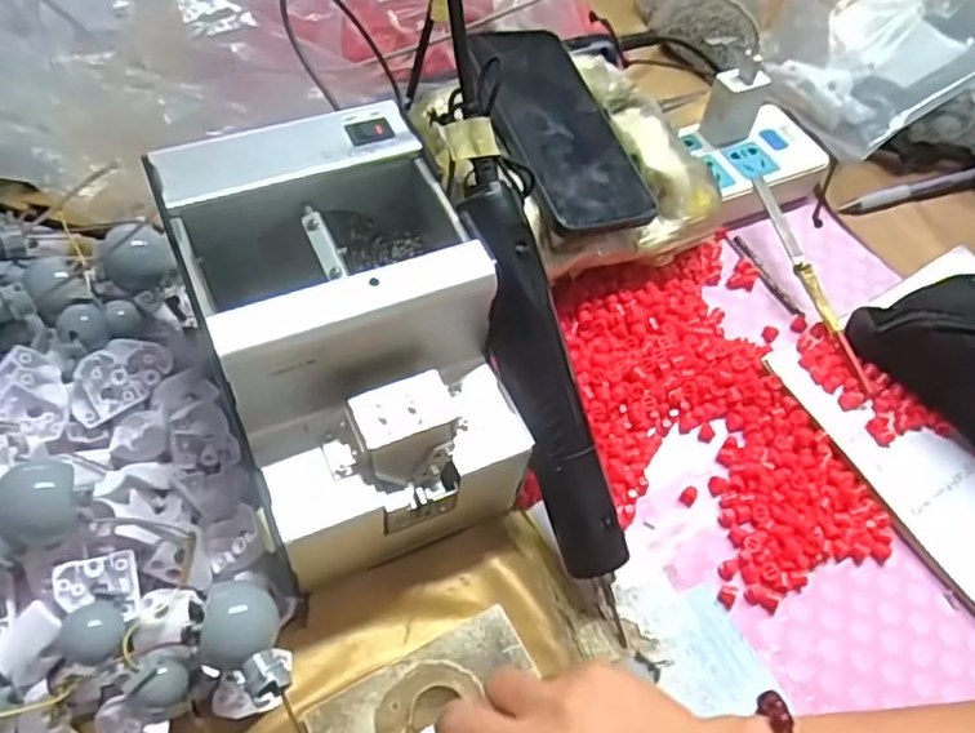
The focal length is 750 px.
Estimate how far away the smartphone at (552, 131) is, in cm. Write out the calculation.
Edges: (496, 32), (614, 230)
Actual size across the view ≈ 15.3 cm
Size in pixels = √((614 − 496)² + (230 − 32)²) = 230 px
Distance = focal length × actual size / size in pixels = 750 × 15.3 / 230 = 49.9 cm
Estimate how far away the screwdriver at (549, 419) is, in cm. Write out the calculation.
Edges: (487, 189), (617, 625)
Actual size across the view ≈ 22.7 cm
Size in pixels = √((617 − 487)² + (625 − 189)²) = 455 px
Distance = focal length × actual size / size in pixels = 750 × 22.7 / 455 = 37.4 cm
